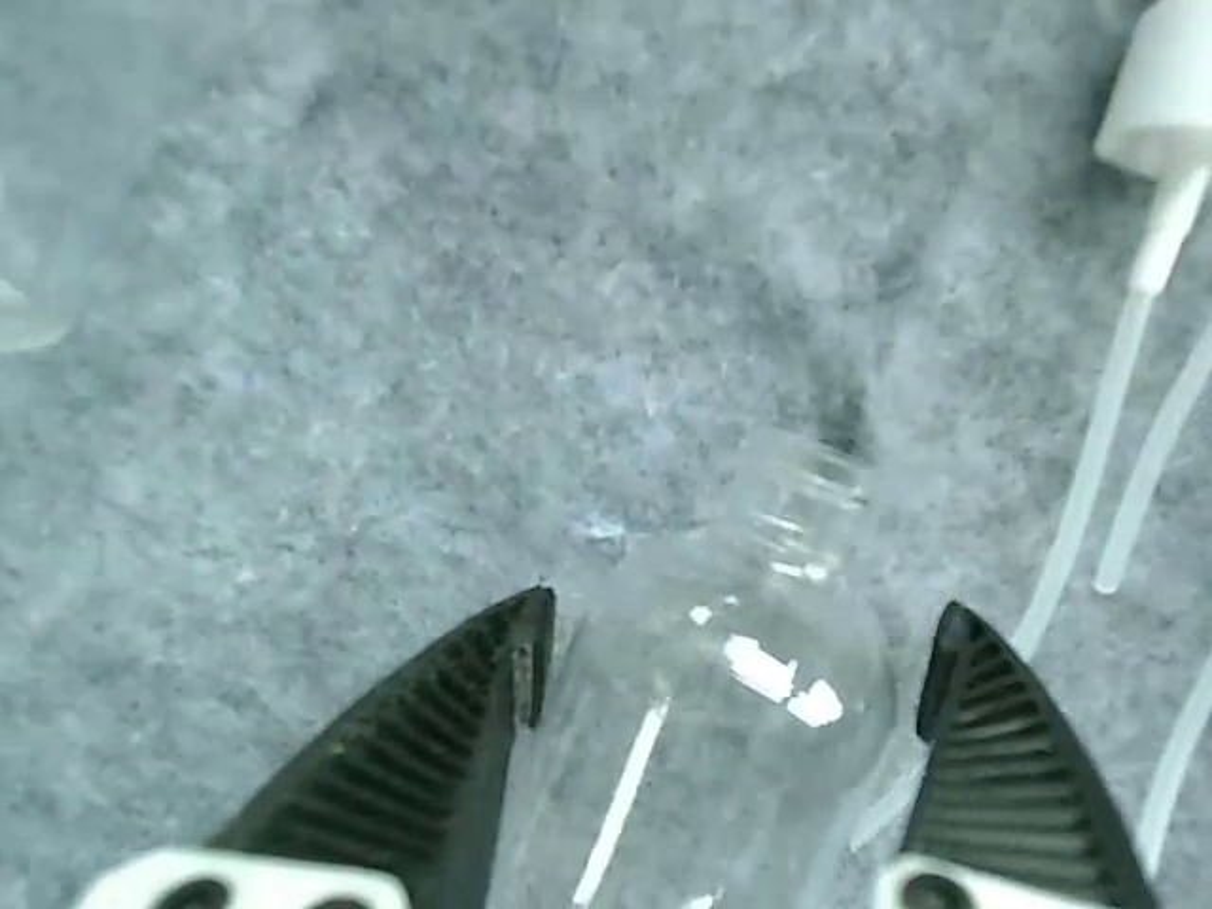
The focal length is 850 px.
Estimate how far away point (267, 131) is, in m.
0.11
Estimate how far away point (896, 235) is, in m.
0.12
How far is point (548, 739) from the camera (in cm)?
12.4
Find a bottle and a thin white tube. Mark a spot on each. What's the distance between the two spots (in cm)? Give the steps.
Bottle: at (716, 728), depth ≈ 12.4 cm
Thin white tube: at (1150, 472), depth ≈ 13.1 cm
Offset across the image ≈ 7.7 cm
Depth offset = 13.1 − 12.4 = 0.7 cm
Total distance = √(offset across the image² + depth offset²) = √(7.7² + 0.7²) = 7.7 cm
